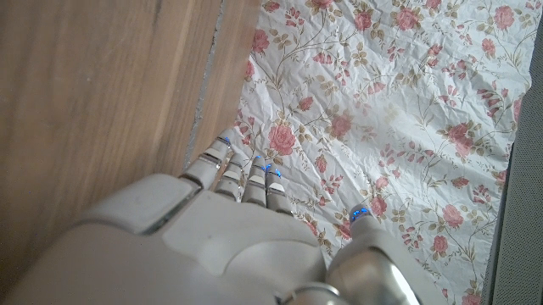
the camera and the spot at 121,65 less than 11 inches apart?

yes

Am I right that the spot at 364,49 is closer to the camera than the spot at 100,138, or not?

no

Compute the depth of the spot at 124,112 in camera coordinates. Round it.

5 inches

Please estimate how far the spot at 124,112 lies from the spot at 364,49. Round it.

24 inches

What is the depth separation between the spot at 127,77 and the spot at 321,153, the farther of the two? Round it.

16 inches

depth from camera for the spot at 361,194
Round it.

21 inches

